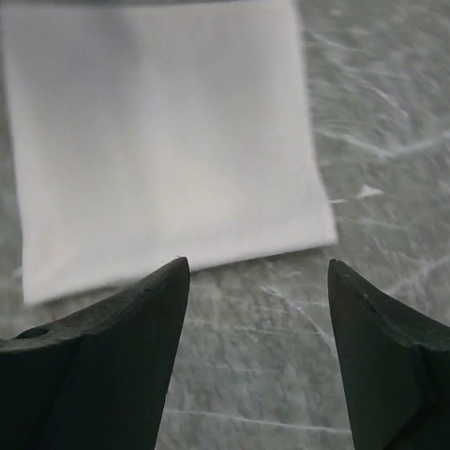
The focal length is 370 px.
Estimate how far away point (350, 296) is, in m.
0.102
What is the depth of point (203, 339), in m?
0.311
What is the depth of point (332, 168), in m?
0.338
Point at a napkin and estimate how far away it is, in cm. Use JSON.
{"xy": [161, 133], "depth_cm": 32.0}
